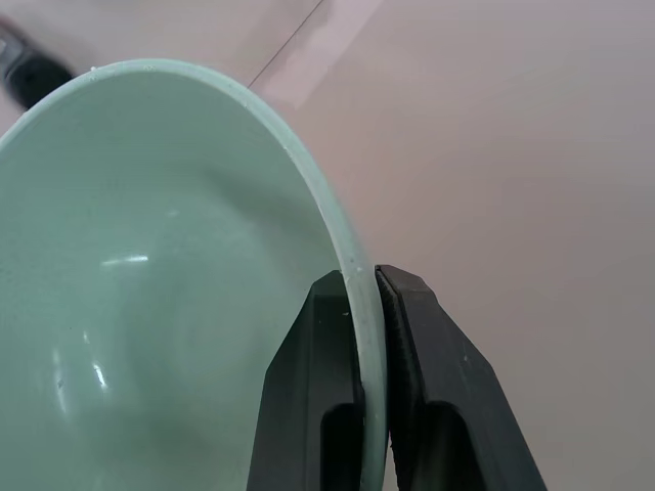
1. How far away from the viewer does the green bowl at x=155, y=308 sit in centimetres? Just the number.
14.0
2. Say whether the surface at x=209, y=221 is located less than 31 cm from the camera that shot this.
Yep.
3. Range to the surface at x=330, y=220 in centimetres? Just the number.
6.8
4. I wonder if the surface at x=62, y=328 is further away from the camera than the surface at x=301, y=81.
Nope.
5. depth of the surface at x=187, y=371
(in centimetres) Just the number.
13.5
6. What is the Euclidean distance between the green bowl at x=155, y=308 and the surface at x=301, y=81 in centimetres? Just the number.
12.1
